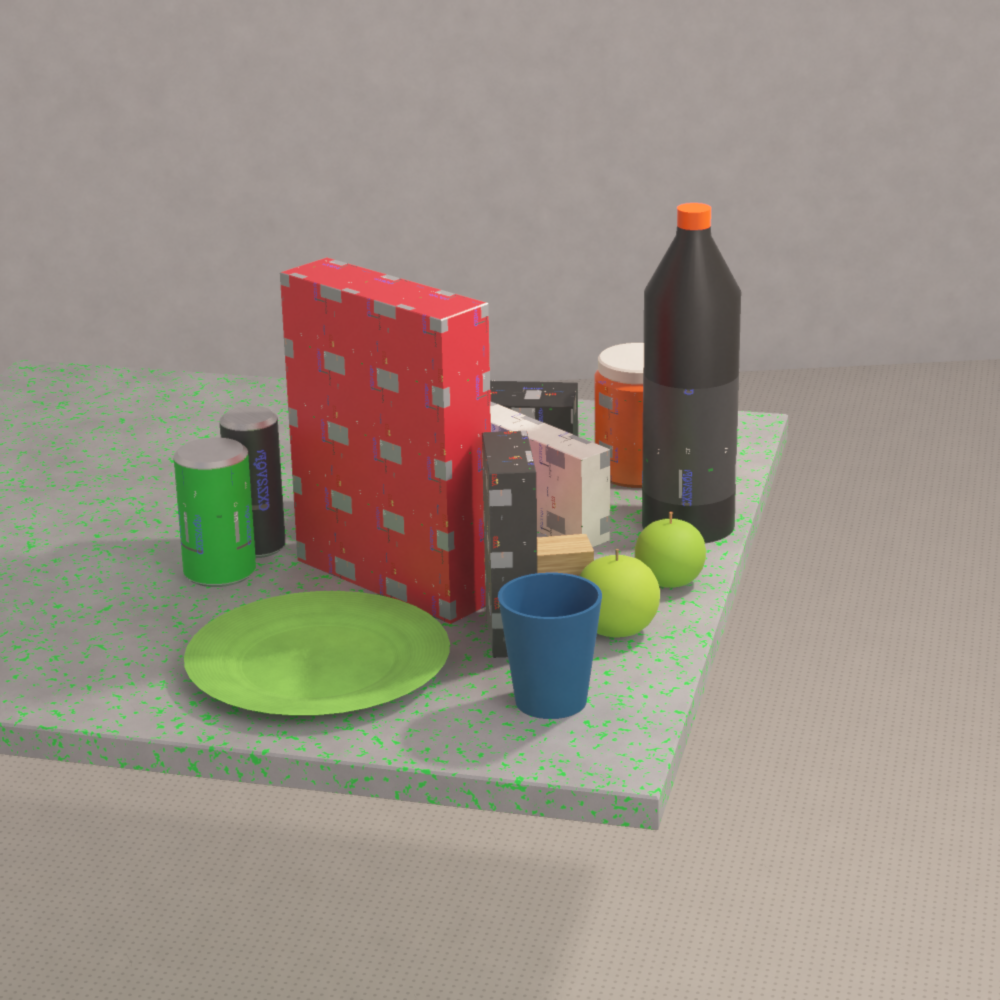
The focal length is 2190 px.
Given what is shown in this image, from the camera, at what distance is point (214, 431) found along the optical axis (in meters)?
2.315

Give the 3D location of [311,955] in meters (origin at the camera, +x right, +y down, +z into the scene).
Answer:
(-0.234, 0.565, 2.714)

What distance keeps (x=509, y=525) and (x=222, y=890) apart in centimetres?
122.3

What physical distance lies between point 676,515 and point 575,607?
0.290 meters

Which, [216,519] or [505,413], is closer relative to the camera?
[216,519]

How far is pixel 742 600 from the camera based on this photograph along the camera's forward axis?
11.779 feet

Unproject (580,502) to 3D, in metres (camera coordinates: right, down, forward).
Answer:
(0.074, 0.002, 2.006)

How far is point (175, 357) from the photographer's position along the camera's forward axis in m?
4.445

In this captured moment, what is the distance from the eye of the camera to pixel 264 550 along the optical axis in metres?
2.020

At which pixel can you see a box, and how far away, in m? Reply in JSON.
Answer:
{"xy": [388, 433], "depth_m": 1.873}

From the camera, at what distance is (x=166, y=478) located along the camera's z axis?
2202 millimetres

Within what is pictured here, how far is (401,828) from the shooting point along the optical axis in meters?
2.977

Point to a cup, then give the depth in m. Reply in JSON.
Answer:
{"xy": [550, 641], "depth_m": 1.702}

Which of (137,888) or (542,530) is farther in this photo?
(137,888)

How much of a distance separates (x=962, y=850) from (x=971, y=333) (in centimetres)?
189.7

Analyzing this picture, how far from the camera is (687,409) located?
198.1 centimetres

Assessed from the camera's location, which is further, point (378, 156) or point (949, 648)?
point (378, 156)

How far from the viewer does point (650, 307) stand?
1967 millimetres

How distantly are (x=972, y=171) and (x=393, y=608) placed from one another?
2.847m
